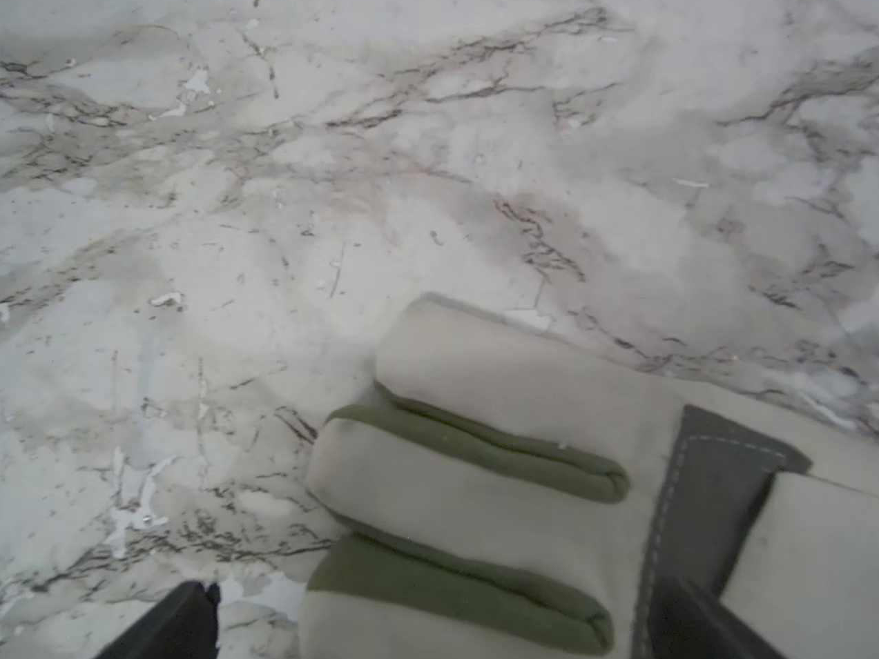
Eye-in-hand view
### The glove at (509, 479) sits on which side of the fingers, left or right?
Easy: right.

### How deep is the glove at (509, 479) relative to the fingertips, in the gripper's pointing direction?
The glove at (509, 479): 40 millimeters.

